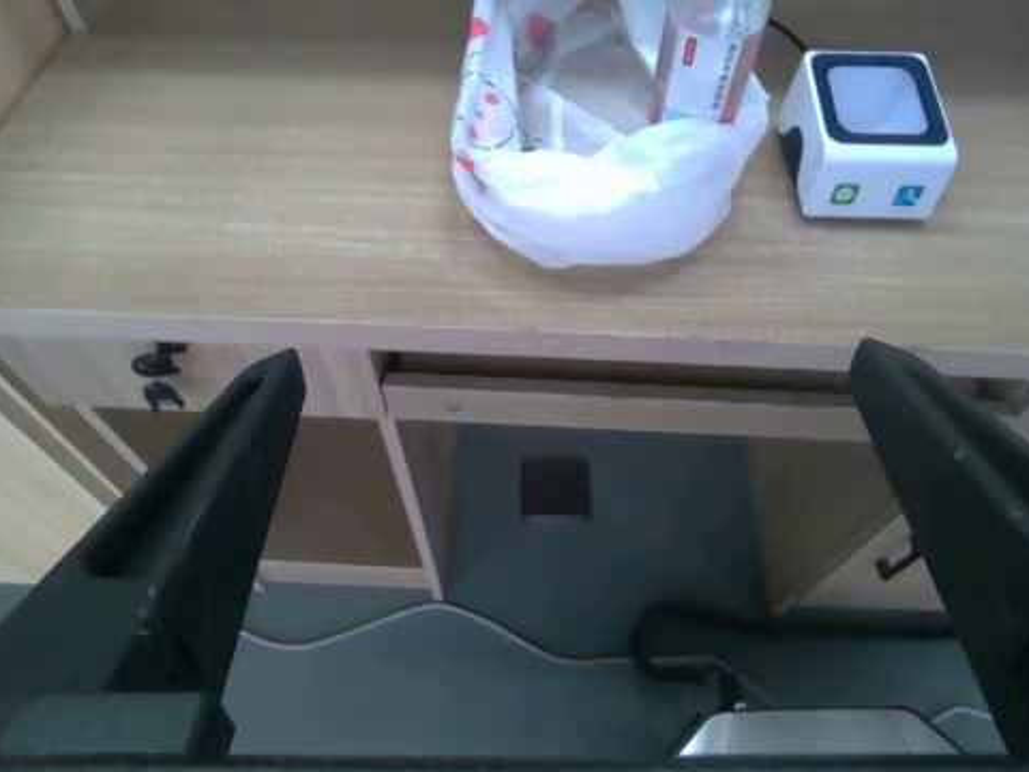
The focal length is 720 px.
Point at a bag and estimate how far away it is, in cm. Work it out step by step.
Location: (597, 189)
Edges: (453, 134), (762, 134)
Span in pixels = 762 - 453 = 309 px
Physical span ~ 19.9 cm
Distance from the camera = focal length * physical span / span in pixels = 720 * 19.9 / 309 = 46.4 cm
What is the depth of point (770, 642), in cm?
105.3
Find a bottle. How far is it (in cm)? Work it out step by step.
Location: (702, 67)
Edges: (659, 56), (753, 64)
Span in pixels = sqrt((753 - 659)**2 + (64 - 56)**2) = 94 px
Physical span ~ 5.4 cm
Distance from the camera = focal length * physical span / span in pixels = 720 * 5.4 / 94 = 41.4 cm
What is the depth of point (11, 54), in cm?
57.7
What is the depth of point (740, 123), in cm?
44.7
